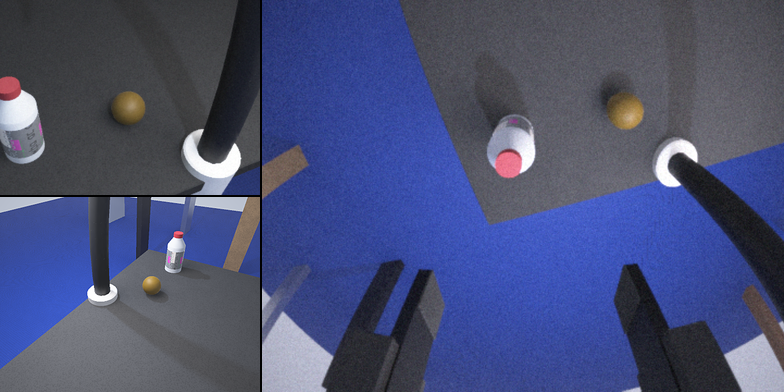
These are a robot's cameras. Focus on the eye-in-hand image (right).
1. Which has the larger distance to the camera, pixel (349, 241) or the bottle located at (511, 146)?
pixel (349, 241)
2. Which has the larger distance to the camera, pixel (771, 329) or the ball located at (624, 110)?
pixel (771, 329)
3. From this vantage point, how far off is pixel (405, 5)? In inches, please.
11.5
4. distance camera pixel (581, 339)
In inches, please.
81.7
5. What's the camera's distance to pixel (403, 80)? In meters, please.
1.043
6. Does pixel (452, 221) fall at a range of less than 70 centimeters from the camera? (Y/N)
N
